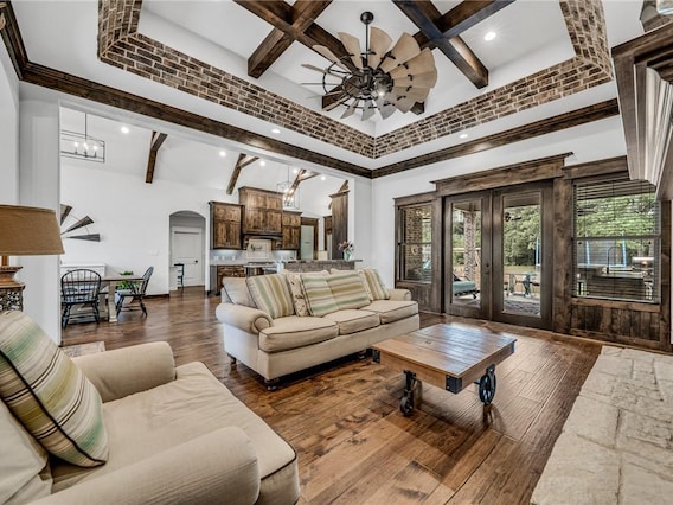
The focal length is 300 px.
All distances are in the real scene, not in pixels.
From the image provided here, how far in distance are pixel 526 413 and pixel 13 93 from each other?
520cm

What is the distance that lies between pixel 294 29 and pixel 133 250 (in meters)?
7.01

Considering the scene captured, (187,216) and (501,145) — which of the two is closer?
(501,145)

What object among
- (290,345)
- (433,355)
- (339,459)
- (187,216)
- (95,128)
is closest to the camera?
(339,459)

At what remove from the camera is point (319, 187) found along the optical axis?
10.5 metres

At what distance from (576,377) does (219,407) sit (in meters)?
3.01

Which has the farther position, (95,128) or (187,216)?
(187,216)

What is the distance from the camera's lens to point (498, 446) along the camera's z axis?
176 cm

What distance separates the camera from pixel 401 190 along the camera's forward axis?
607cm

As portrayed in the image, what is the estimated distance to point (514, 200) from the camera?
4.53m

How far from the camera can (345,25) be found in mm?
3110

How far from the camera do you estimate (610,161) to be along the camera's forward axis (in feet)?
11.7

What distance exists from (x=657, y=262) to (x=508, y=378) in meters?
2.52

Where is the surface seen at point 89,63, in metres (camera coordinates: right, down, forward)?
(-2.41, -1.86, 3.07)

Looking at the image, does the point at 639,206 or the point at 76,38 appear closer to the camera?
the point at 76,38

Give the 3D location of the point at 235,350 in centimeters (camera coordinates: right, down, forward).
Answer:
(-98, 95, 297)

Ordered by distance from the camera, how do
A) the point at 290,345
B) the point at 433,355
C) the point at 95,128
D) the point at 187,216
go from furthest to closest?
the point at 187,216, the point at 95,128, the point at 290,345, the point at 433,355

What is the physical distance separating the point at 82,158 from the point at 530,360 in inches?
338

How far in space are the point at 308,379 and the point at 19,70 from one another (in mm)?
4013

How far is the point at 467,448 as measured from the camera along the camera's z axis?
1743 mm

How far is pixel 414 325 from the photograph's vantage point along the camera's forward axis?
3.82 m

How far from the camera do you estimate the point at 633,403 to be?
2039mm

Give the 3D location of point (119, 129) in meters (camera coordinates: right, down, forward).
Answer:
(-4.64, -2.63, 6.69)
